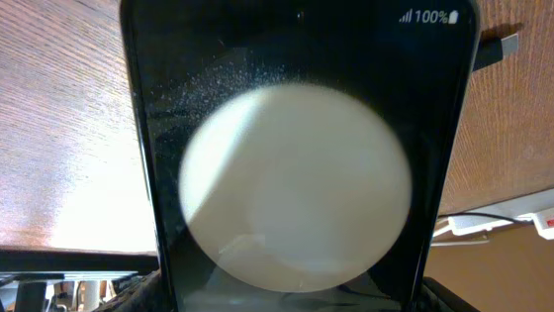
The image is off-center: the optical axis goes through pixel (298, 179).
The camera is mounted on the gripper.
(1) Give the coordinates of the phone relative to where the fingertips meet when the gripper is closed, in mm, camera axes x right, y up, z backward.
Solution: (17, 57, 36)
